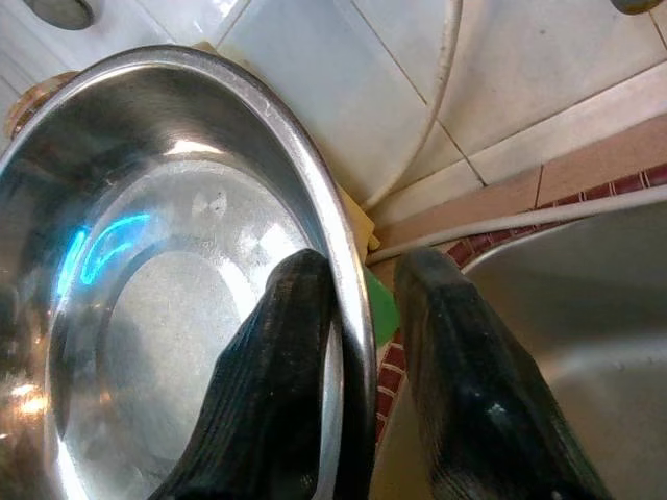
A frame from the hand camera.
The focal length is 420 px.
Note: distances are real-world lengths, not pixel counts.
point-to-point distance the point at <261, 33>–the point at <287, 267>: 38.3 centimetres
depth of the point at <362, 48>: 36.9 centimetres
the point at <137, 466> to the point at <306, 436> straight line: 12.0 centimetres
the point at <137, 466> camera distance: 14.7 centimetres
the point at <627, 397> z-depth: 32.8 centimetres
